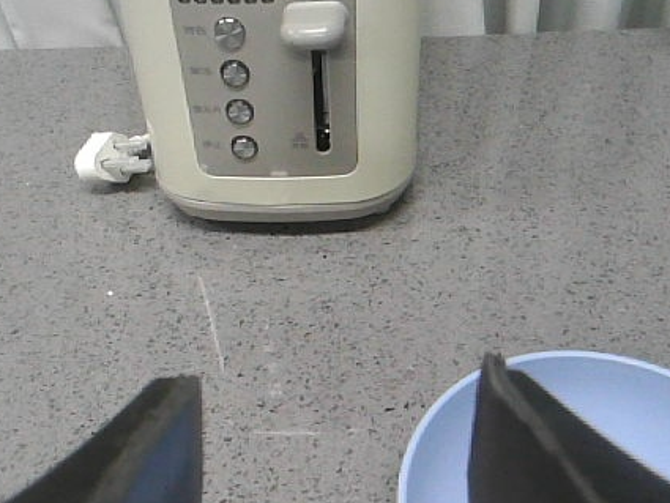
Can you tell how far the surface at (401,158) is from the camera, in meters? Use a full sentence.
From the lens, the surface at (401,158) is about 0.415 metres away.

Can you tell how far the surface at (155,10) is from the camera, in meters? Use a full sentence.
From the lens, the surface at (155,10) is about 0.350 metres away.

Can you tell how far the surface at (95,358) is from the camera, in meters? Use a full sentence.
From the lens, the surface at (95,358) is about 0.373 metres away.

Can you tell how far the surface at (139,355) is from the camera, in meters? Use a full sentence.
From the lens, the surface at (139,355) is about 0.372 metres away.

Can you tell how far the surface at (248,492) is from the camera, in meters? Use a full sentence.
From the lens, the surface at (248,492) is about 0.315 metres away.

